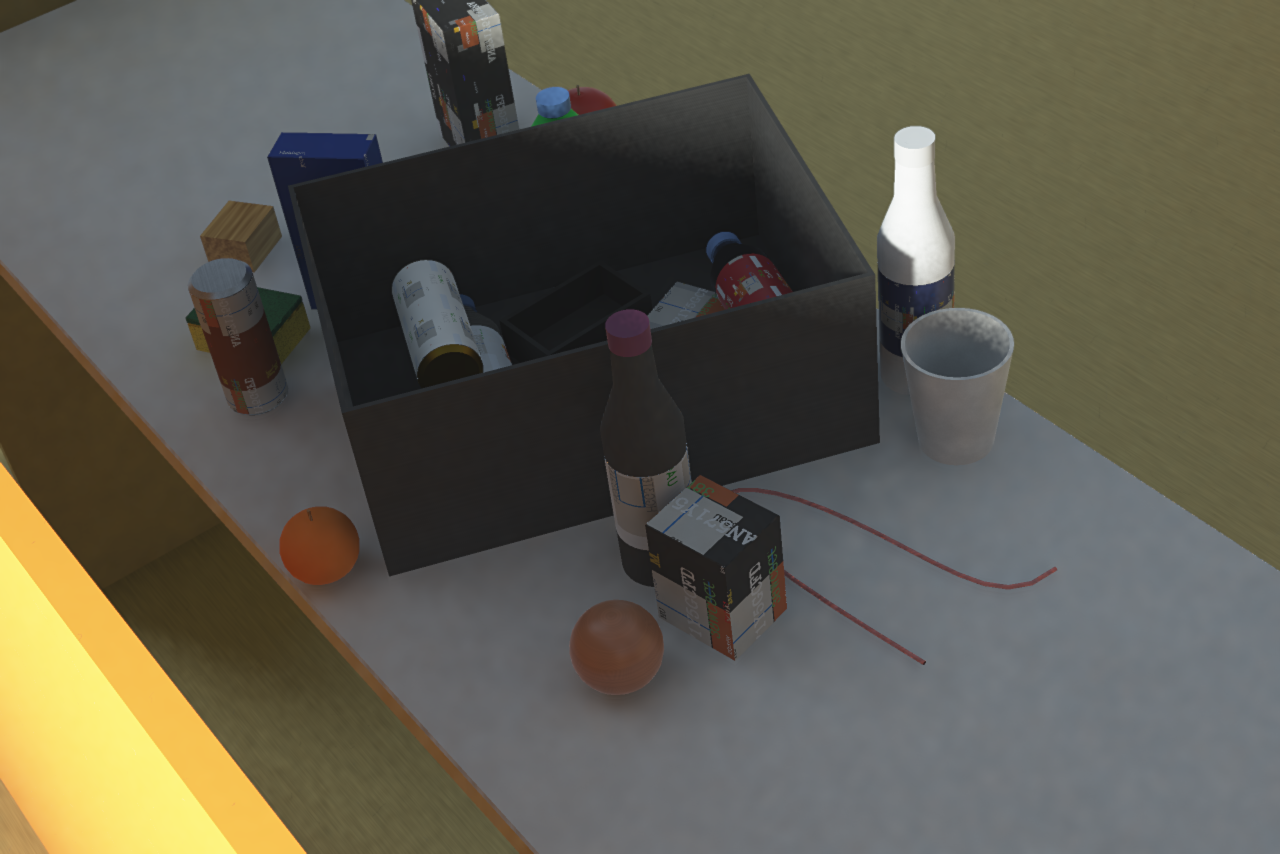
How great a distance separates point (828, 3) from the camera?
3.601 meters

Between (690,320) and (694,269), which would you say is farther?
(694,269)

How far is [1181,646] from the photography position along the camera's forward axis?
1.299 meters

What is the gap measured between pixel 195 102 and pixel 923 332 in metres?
0.915

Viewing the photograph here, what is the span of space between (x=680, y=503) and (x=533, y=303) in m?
0.347

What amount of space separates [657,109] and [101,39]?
0.826 metres

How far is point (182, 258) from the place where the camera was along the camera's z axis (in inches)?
69.64

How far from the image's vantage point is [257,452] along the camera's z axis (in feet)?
5.094

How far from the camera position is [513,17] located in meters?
3.691

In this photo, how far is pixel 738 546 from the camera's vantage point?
4.193 feet

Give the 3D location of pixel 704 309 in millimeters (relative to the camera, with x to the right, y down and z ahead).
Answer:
(55, -100, 1581)

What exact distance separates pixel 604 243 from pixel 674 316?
4.71 inches

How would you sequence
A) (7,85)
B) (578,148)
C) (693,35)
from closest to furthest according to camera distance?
(578,148), (7,85), (693,35)

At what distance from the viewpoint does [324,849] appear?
2266 millimetres

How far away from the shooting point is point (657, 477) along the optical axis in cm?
131.7

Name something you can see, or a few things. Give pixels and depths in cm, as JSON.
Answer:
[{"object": "block", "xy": [242, 233], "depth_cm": 172.6}]

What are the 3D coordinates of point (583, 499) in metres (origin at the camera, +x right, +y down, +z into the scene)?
(-0.043, 0.056, 1.433)

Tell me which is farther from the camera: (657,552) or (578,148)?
(578,148)
